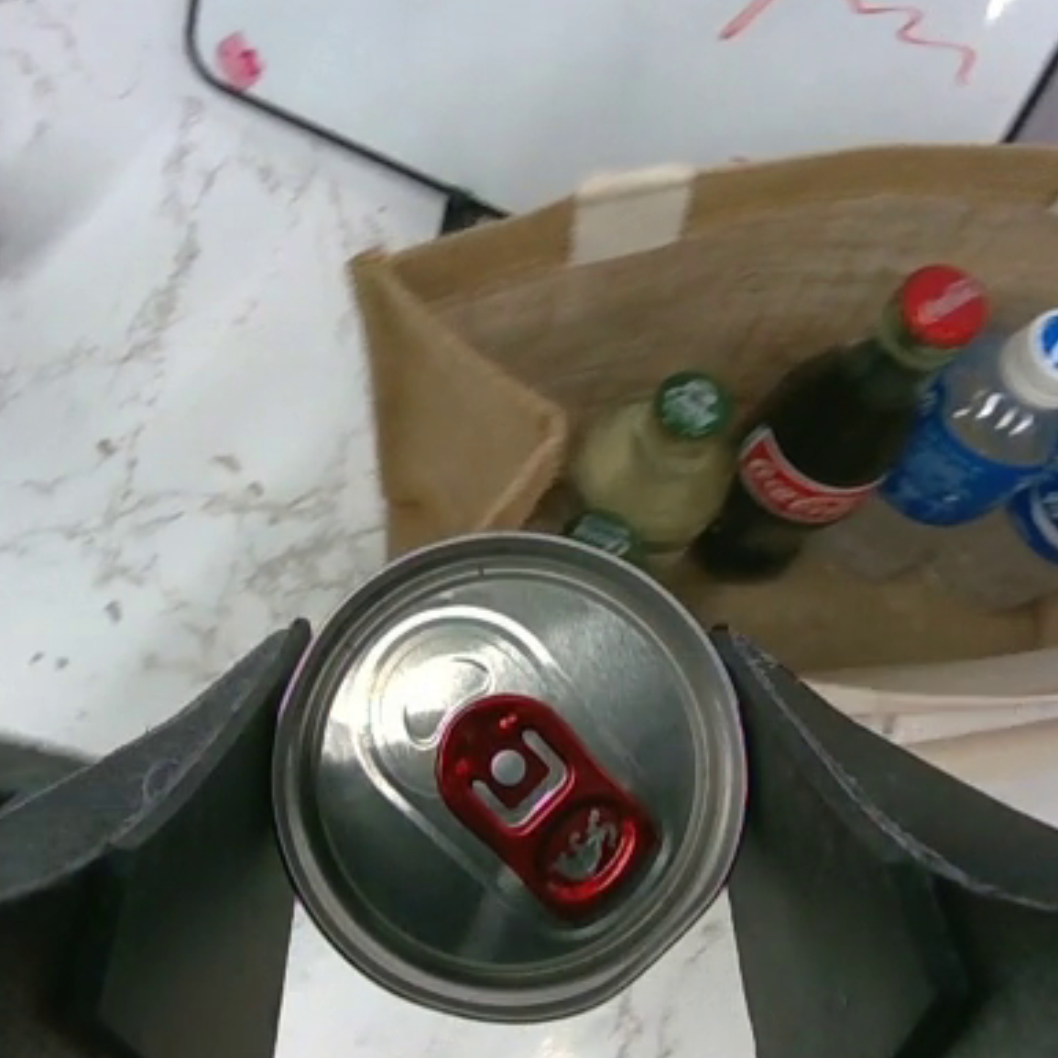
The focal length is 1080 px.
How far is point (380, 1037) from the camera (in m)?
0.472
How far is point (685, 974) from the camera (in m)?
0.491
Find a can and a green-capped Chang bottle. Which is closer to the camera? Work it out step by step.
Can: at (509, 748), depth: about 11.8 cm
Green-capped Chang bottle: at (655, 463), depth: about 41.3 cm
Comparison: 11.8 < 41.3
Closer to the camera: can
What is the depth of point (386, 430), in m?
0.422
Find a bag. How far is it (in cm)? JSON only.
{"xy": [515, 325], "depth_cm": 36.1}
